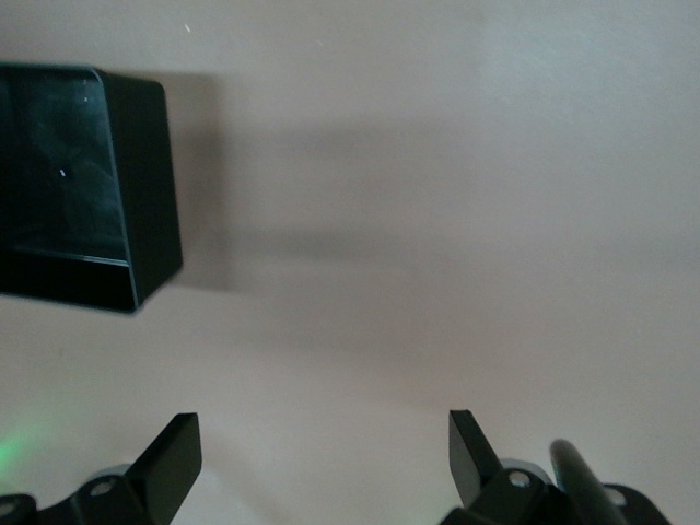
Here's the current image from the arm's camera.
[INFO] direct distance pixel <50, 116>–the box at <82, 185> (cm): 8
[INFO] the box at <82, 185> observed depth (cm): 49
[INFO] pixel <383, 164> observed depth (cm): 43
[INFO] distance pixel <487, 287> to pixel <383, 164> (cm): 17
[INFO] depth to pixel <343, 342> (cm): 52
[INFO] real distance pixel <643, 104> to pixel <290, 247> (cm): 37
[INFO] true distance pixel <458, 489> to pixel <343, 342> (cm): 39
